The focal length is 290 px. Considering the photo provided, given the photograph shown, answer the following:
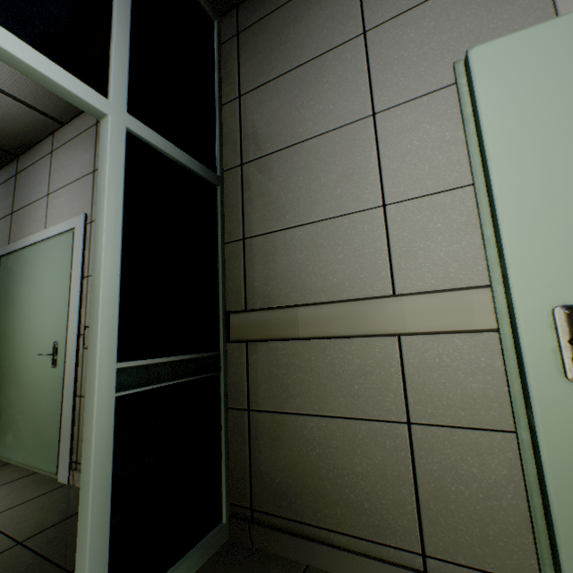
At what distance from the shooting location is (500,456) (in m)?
1.06

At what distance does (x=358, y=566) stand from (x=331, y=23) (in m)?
2.70

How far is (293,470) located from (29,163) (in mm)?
4205

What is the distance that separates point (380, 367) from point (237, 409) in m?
0.83

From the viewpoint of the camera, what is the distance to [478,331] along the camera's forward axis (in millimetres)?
1096

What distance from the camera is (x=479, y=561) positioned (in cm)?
105

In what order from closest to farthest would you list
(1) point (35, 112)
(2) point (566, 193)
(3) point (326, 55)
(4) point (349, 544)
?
1. (2) point (566, 193)
2. (4) point (349, 544)
3. (3) point (326, 55)
4. (1) point (35, 112)

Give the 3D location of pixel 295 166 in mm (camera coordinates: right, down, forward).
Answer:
(53, -681, 1619)

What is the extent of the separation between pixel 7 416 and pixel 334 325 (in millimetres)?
3419

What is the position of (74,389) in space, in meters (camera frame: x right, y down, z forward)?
(-1.70, 0.82, 2.30)

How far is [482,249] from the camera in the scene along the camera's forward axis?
45.7 inches

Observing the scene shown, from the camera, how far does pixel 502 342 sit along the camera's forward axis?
96 centimetres

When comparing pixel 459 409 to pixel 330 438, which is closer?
pixel 459 409

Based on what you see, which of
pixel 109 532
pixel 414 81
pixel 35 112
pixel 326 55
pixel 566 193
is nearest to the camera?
pixel 566 193

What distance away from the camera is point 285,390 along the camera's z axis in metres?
1.49

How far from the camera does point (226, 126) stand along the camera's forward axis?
1909mm

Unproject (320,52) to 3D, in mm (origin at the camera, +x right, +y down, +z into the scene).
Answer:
(192, -1336, 1635)

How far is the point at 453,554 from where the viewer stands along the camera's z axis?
109 cm

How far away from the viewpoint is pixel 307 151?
1.59 metres

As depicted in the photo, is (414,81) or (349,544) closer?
(349,544)

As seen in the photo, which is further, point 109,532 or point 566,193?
point 109,532

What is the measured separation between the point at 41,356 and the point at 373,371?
9.67ft

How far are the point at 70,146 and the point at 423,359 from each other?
12.0 ft
